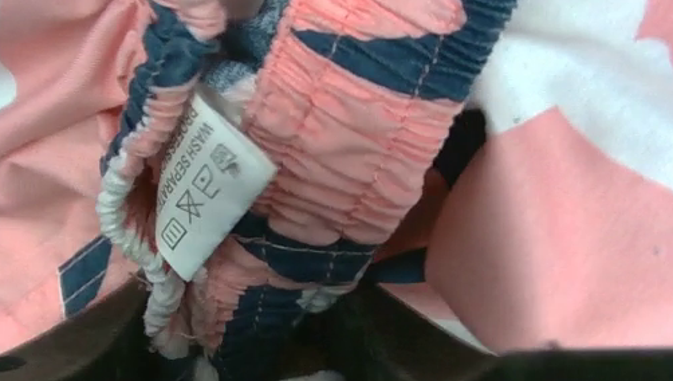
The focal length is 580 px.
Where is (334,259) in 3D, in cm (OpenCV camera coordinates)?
(-0.1, 1.2, 9.9)

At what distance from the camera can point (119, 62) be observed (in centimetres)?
11.1

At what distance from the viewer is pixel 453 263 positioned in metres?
0.127

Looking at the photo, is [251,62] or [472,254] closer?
[251,62]

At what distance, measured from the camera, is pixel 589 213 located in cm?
12.2

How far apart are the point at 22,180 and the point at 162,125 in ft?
0.174

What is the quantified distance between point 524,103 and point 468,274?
0.037m

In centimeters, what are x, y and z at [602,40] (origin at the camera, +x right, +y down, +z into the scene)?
(5.3, -3.0, 12.0)

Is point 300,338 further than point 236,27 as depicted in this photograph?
Yes

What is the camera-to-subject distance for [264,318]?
4.05 inches

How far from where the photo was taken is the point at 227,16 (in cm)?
9.3

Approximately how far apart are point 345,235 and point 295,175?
1.4cm

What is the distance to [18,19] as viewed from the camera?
0.359 feet

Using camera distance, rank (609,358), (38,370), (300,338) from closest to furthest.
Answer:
(609,358) → (38,370) → (300,338)

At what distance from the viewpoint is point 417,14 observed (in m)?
0.081

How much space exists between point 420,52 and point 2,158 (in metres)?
0.095

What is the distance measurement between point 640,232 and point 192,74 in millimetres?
94

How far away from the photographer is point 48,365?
0.224ft

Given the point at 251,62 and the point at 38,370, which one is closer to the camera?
the point at 38,370

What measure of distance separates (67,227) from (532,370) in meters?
0.117

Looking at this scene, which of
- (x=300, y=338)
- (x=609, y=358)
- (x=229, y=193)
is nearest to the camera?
(x=609, y=358)

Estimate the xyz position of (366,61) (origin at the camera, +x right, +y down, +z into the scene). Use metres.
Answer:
(0.004, -0.018, 0.083)

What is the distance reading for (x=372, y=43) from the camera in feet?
0.268
